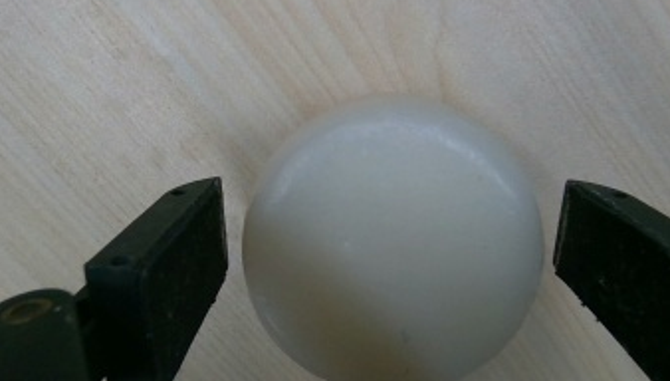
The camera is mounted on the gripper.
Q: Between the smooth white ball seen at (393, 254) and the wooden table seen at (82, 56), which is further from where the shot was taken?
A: the wooden table
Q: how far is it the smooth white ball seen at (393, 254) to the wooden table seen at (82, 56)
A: 0.099 m
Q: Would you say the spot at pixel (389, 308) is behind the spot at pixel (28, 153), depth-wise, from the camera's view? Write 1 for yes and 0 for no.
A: 0
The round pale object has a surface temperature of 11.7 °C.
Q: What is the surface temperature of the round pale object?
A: Its surface temperature is 11.7 °C.
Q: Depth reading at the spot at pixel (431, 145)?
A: 0.075 m
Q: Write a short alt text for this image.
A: Black gripper jaws on either side of a round, pale object on light wood.
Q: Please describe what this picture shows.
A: A smooth, rounded whitish object sits on a pale wood-grain surface between two black gripper fingers.
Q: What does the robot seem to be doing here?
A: Getting ready to grasp an object
